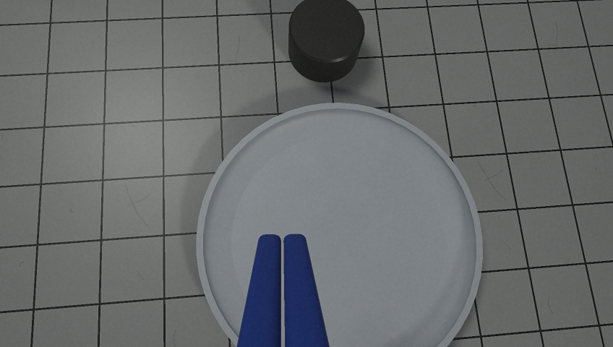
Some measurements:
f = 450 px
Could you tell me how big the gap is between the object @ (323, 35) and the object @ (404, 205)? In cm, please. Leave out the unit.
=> 2
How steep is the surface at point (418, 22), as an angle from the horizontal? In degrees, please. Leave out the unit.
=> 0
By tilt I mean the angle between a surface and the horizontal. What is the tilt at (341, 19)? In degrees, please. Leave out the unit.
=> 0
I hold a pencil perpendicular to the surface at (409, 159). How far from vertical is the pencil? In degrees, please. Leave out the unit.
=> 16
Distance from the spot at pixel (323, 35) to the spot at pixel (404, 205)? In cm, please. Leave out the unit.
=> 11
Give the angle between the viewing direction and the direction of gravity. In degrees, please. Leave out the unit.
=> 14
